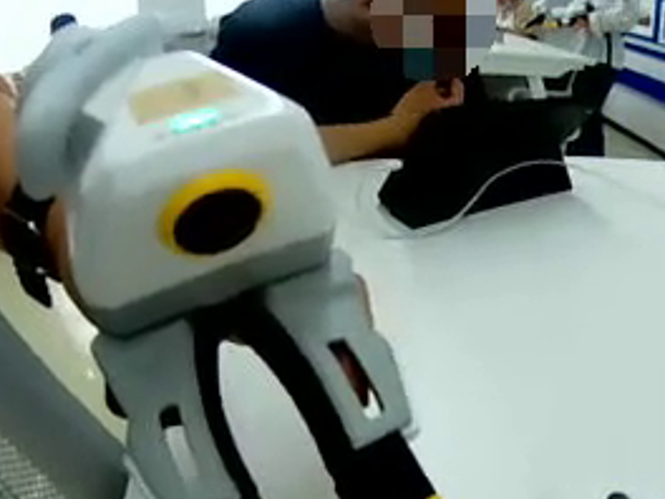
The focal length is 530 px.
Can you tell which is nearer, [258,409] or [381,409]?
[381,409]

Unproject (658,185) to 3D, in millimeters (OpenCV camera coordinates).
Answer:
(416, -98, 593)

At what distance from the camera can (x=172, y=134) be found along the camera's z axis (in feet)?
0.362

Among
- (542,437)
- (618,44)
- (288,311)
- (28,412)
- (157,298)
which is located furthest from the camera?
(618,44)

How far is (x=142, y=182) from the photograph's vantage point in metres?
0.109

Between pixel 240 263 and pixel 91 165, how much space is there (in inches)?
1.94

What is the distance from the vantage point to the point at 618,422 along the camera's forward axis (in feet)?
0.849

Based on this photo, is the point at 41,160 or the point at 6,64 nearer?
the point at 41,160

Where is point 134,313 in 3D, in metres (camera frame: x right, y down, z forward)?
(-0.056, 0.016, 0.141)

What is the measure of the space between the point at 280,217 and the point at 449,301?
271 millimetres

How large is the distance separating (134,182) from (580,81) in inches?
90.60

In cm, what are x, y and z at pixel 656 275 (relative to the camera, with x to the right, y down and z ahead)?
(27.6, 1.5, 39.6)

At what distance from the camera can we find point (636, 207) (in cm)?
52.8

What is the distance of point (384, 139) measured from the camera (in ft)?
2.200

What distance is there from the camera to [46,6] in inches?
139.26

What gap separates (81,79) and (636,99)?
4.010m

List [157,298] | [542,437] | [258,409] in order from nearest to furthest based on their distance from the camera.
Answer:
1. [157,298]
2. [542,437]
3. [258,409]

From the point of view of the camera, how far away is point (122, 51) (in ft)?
0.420

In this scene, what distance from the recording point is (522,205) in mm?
534

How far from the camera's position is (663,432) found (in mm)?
247

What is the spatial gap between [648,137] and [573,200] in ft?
11.000

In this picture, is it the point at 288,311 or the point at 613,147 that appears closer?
the point at 288,311

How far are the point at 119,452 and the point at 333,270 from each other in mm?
185
